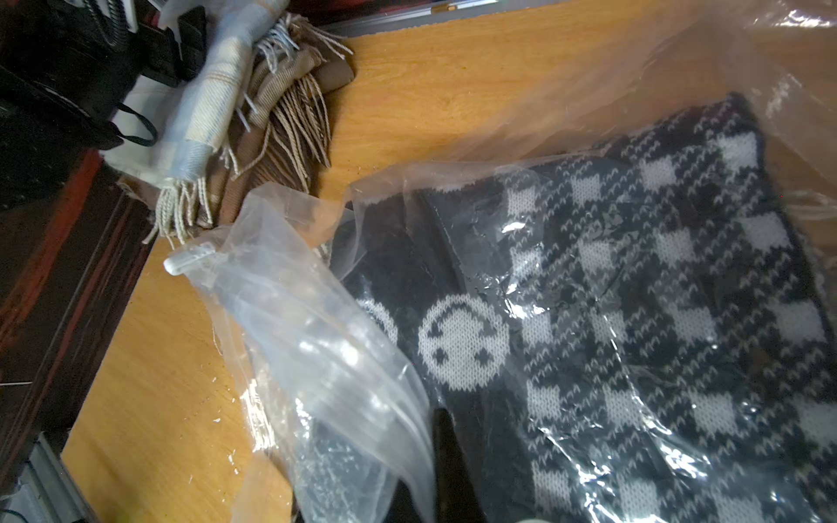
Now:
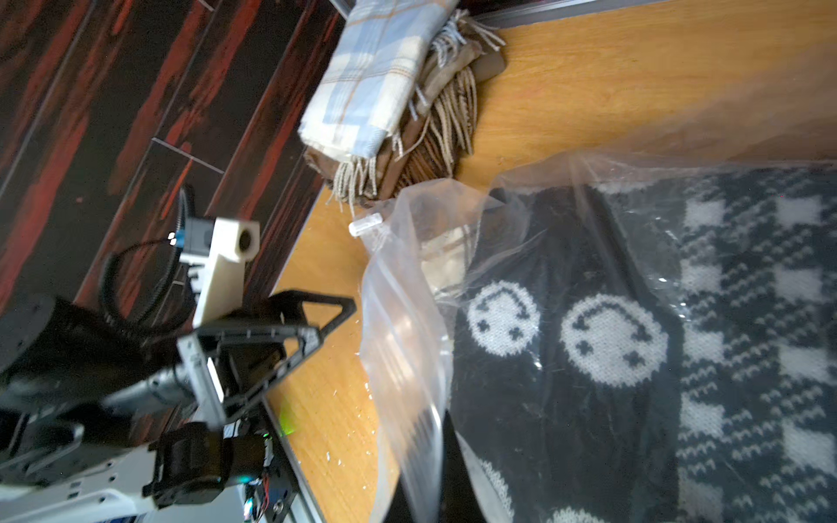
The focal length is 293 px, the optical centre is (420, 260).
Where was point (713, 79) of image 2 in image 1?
[525, 82]
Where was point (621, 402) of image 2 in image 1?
[478, 406]
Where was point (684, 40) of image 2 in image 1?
[499, 49]
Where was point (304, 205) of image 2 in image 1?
[145, 246]
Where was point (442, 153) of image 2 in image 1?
[293, 168]
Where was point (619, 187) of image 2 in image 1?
[452, 184]
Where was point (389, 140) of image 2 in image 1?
[217, 156]
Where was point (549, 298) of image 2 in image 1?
[403, 310]
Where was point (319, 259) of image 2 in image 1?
[165, 310]
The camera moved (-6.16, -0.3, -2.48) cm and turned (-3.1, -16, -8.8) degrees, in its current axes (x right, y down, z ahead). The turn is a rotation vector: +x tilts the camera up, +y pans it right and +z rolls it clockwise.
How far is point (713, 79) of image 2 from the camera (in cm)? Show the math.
Match in image 1: (525, 82)
Lens distortion: small, but non-square pixels can throw off triangulation
Depth by eye: about 26.7 cm
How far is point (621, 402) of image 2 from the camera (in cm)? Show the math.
Match in image 1: (478, 406)
Lens distortion: small, but non-square pixels can throw off triangulation
Depth by eye: about 19.0 cm
